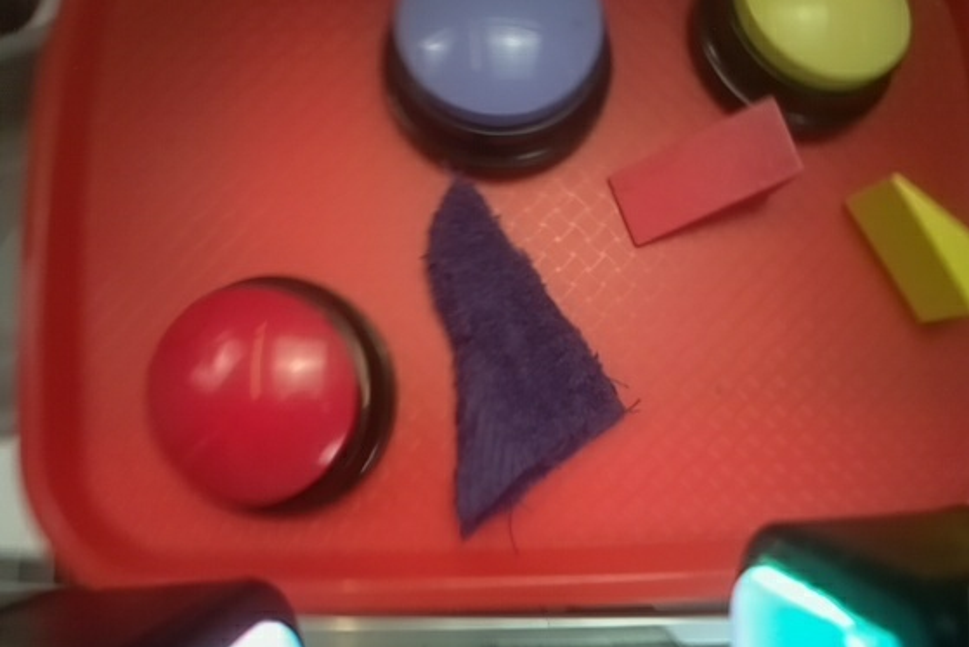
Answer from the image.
* **the flat pink-red rectangle len:** 2.7 inches.
* **depth to the red button at (257, 394):** 7.1 inches.
* **camera-to-yellow wedge block distance:** 8.1 inches.
* **width (the flat pink-red rectangle):** 1.2 inches.
